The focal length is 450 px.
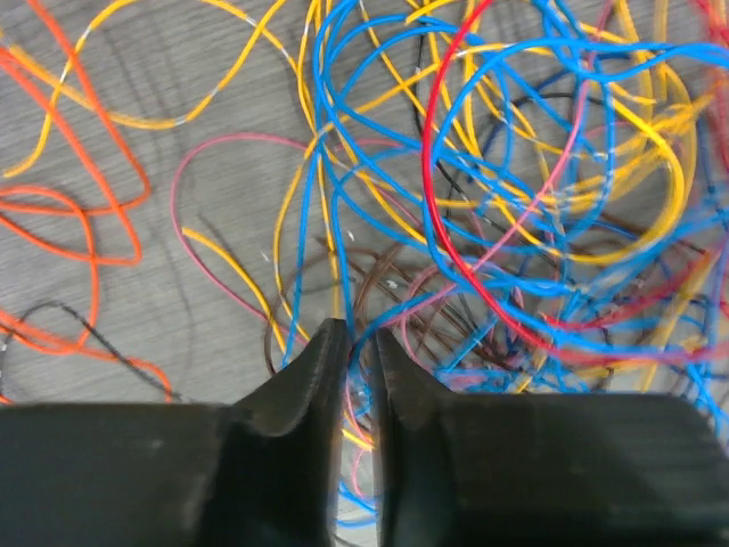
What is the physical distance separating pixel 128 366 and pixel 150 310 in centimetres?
3.0

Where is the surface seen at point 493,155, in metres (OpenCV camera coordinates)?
(0.047, -0.044, 0.163)

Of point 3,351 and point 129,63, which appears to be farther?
point 3,351

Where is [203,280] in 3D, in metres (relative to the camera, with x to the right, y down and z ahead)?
(-0.064, 0.002, 0.177)

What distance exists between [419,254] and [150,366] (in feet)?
0.403

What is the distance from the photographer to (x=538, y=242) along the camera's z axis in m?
0.174

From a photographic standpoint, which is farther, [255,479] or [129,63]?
[129,63]

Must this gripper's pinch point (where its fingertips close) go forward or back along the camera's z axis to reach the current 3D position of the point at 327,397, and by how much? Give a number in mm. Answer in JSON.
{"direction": "back", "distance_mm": 67}

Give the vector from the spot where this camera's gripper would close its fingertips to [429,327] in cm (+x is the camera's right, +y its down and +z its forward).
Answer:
(3.0, 0.3, 3.7)

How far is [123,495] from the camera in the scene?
3.0 cm

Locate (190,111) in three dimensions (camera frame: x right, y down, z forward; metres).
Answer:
(-0.060, -0.057, 0.154)

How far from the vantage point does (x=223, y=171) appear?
0.162 meters

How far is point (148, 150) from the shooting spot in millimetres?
158

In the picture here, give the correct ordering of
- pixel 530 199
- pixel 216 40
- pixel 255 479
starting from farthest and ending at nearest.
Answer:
pixel 530 199
pixel 216 40
pixel 255 479

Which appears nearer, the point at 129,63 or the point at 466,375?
the point at 129,63

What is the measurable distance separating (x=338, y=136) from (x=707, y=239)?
15.3 centimetres

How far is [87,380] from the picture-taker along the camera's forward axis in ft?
0.623

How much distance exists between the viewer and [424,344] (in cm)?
18.9

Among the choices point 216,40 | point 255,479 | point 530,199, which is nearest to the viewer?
point 255,479

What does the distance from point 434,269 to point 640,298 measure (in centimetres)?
8.7

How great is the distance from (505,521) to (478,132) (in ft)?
0.494

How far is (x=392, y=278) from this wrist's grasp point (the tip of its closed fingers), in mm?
37

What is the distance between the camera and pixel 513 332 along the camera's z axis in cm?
18.0

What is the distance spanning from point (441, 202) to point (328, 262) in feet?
0.161

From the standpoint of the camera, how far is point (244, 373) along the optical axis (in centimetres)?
19.4

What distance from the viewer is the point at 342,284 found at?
178 millimetres

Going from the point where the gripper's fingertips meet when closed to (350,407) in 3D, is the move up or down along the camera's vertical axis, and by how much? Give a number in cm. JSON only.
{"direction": "down", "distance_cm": 4.0}
